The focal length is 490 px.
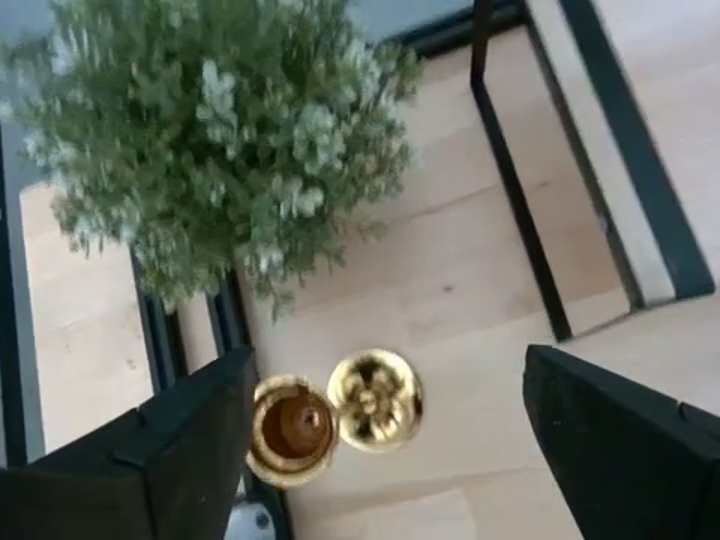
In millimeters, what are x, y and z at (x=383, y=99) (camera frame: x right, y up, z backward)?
(10, 73, -210)

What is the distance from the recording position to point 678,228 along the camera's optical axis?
17.2cm

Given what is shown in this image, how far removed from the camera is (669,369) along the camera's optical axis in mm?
304

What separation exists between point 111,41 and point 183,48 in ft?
0.089

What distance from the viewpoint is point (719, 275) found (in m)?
0.174

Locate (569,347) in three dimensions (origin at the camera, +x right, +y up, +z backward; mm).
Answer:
(135, -50, -318)

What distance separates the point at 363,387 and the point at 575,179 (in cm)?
20.4

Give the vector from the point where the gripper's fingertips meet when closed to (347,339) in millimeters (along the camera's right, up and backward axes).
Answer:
(-15, -30, -240)

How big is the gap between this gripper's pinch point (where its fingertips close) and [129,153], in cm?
13.2

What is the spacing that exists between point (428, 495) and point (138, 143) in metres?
0.274

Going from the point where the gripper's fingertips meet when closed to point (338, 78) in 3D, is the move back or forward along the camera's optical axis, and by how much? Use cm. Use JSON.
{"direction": "forward", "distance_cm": 8.0}

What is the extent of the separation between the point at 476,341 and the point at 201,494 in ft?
0.906

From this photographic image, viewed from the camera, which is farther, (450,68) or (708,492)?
(450,68)

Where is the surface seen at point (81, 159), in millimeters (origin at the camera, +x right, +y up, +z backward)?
(-107, 43, -182)

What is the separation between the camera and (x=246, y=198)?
197mm

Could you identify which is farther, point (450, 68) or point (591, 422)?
point (450, 68)

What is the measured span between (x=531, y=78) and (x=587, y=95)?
17.6 centimetres

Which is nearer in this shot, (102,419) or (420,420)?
(420,420)

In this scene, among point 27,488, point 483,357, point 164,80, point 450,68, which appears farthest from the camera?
point 450,68

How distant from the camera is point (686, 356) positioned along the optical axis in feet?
0.995

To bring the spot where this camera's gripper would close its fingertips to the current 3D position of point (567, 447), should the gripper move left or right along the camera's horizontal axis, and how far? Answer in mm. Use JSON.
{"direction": "right", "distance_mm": 32}

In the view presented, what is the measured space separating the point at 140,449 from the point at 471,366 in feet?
0.951

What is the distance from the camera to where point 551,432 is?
3.71 inches

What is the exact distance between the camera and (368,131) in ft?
0.692

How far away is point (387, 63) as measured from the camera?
211 mm

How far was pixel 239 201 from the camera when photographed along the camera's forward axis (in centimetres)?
19.8

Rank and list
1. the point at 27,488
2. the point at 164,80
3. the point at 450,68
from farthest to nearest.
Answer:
the point at 450,68 → the point at 164,80 → the point at 27,488
